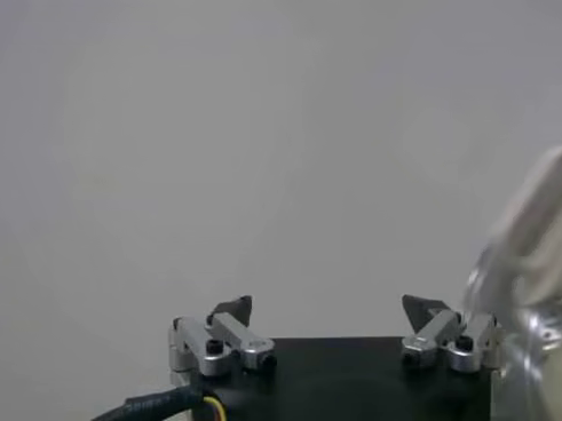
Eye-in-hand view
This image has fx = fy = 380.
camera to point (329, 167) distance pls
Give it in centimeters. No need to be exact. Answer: roughly 49 cm
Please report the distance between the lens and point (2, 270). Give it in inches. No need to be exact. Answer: roughly 22 in
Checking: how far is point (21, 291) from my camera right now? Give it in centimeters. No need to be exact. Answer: roughly 55 cm
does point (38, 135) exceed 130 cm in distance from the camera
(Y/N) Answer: N
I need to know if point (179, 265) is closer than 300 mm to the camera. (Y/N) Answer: N
